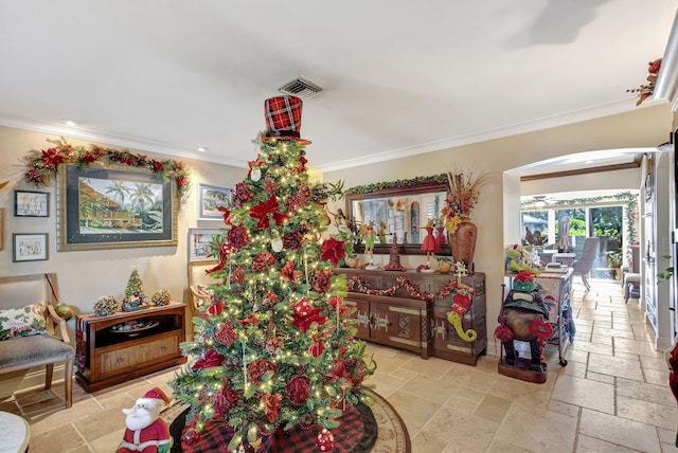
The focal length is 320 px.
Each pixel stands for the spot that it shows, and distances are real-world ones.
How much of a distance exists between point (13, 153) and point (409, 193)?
4162 millimetres

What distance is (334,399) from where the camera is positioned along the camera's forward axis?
2.07 metres

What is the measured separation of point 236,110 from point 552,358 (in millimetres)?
4175

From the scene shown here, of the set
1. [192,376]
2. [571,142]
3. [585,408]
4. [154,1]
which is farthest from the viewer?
[571,142]

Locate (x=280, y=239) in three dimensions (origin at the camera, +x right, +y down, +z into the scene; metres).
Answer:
(-0.37, 0.08, 2.00)

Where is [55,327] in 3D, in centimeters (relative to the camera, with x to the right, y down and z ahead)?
(-270, 96, 305)

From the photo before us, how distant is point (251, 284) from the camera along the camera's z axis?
6.41ft

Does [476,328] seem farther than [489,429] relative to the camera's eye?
Yes

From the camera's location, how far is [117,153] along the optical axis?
351 centimetres

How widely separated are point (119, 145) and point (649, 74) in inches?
190

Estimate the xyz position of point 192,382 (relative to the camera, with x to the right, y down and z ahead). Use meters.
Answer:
(-0.88, 0.94, 1.93)

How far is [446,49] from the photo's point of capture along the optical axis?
6.40ft

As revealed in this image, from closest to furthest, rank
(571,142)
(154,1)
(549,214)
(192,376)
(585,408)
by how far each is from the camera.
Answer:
(154,1) → (192,376) → (585,408) → (571,142) → (549,214)

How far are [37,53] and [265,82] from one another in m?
1.33

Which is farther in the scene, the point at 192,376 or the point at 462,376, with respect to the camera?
the point at 462,376

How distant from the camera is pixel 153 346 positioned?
336 cm

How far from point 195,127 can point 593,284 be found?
33.5 ft

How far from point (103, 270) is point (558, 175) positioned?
8.06 metres

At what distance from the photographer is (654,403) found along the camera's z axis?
2.55 meters

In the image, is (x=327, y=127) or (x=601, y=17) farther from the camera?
(x=327, y=127)

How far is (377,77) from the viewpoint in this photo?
2.29 meters

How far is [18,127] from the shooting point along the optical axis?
9.82 ft

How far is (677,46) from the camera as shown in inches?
67.9
